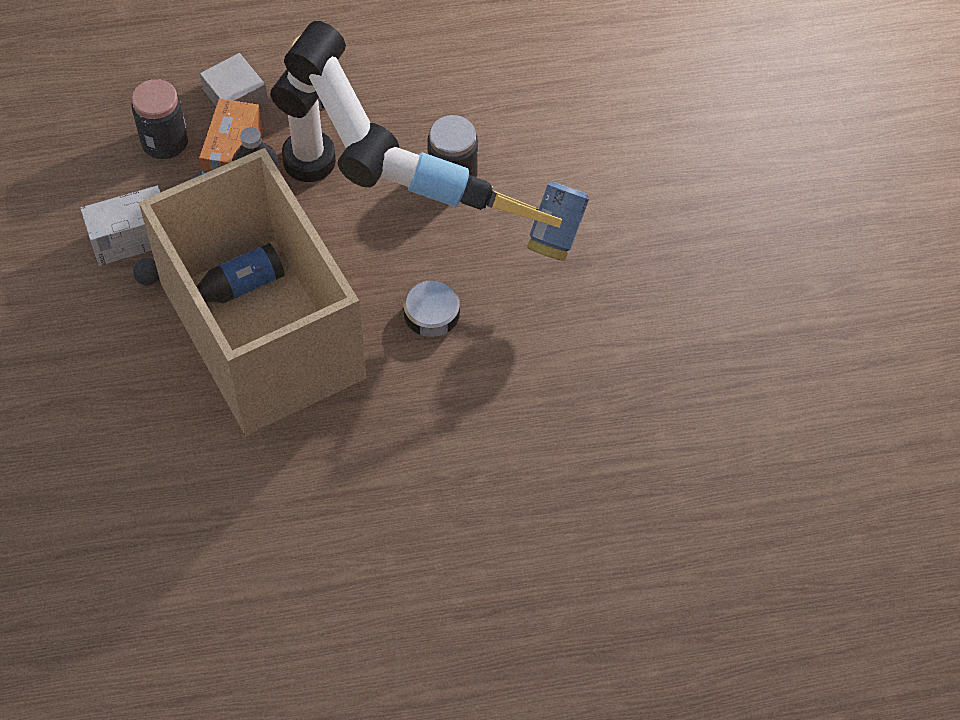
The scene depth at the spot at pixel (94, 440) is 256 cm.
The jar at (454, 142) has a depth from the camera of 271 cm.
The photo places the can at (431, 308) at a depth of 264 cm.
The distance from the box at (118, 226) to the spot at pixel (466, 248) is 53 cm.
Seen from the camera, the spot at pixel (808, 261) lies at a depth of 273 cm.
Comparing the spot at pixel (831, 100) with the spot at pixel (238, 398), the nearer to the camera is the spot at pixel (238, 398).
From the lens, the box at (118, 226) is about 266 cm away.
